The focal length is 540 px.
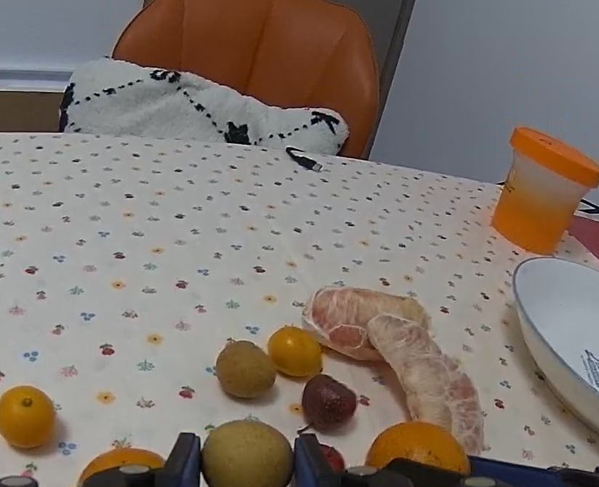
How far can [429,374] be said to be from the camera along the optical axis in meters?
0.251

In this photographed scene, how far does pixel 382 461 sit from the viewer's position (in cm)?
18.9

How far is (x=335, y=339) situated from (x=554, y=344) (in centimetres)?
18.1

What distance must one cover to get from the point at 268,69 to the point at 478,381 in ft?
2.580

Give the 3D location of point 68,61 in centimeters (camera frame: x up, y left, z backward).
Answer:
(58.0, 68.8, -149.5)

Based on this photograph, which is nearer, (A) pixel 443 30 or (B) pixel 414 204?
(B) pixel 414 204

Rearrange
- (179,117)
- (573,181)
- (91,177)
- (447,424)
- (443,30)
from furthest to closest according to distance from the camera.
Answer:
(443,30) > (179,117) > (573,181) > (91,177) > (447,424)

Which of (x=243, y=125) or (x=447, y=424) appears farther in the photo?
(x=243, y=125)

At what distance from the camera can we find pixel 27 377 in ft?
0.706

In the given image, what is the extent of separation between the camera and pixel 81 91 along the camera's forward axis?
808 millimetres

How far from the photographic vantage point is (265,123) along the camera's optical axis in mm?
878

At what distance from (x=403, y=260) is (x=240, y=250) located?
12.9cm

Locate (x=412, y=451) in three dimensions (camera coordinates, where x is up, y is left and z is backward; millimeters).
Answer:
(-77, -44, -191)

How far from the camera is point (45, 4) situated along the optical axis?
138.1 cm

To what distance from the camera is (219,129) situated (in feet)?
2.793

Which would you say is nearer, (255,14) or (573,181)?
(573,181)

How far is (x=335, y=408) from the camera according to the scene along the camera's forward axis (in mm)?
229

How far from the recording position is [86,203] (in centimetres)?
36.6

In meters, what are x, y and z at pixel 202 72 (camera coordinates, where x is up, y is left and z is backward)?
(0.313, 0.169, -0.938)

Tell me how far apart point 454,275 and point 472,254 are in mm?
57

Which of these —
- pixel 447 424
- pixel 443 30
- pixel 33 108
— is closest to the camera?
pixel 447 424

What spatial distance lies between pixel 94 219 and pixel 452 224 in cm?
32.3

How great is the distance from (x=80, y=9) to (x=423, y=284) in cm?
147.4
